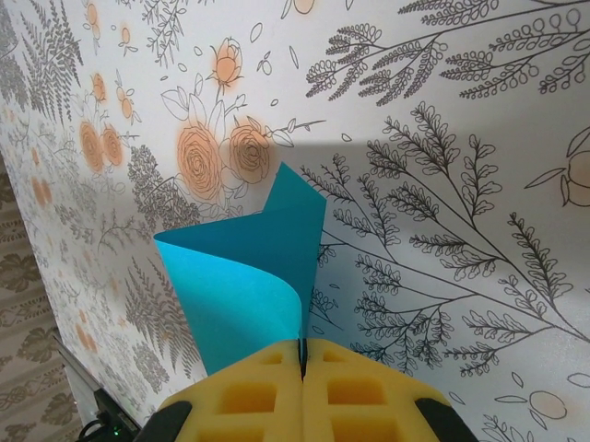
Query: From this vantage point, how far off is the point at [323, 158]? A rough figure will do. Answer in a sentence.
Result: Along the camera's viewing axis, the point at [323, 158] is 13 cm out.
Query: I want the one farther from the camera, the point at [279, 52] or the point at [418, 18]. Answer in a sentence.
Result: Measured from the camera, the farther of the point at [279, 52] and the point at [418, 18] is the point at [279, 52].
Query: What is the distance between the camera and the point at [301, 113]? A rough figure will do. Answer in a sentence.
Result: The distance between the lens and the point at [301, 113] is 14 cm.
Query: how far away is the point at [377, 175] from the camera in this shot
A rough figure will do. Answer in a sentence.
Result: The photo places the point at [377, 175] at a depth of 12 cm.
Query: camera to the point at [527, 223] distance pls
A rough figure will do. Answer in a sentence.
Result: In camera coordinates, the point at [527, 223] has a depth of 10 cm.
